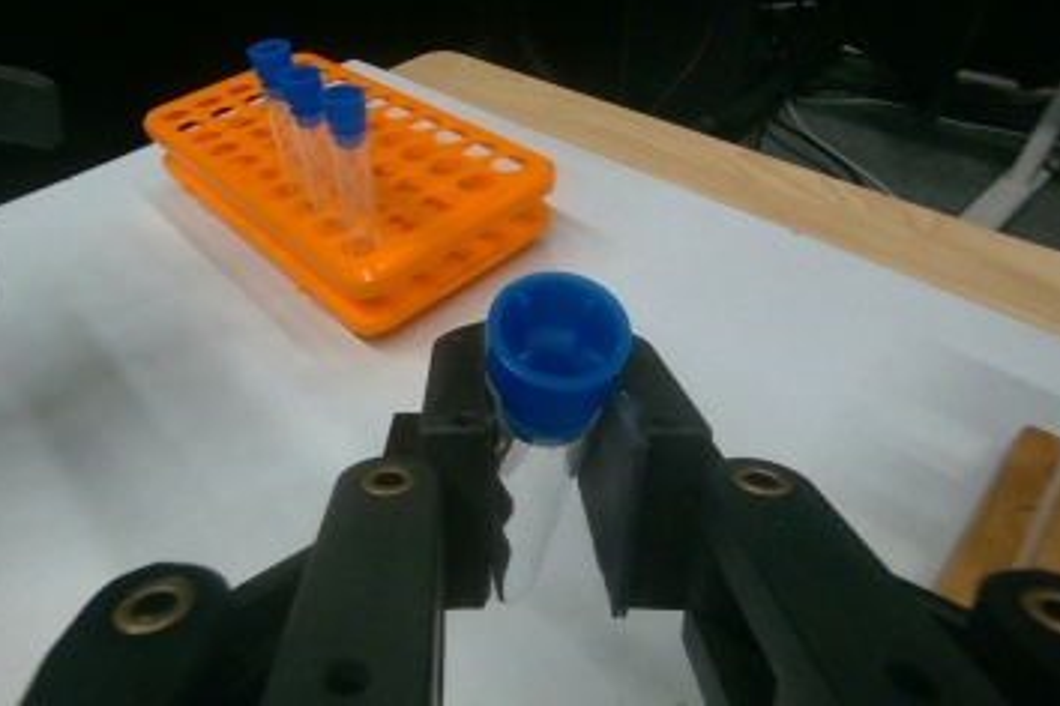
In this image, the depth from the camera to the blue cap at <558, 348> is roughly 8.6 cm.
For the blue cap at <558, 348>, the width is 1.7 cm.
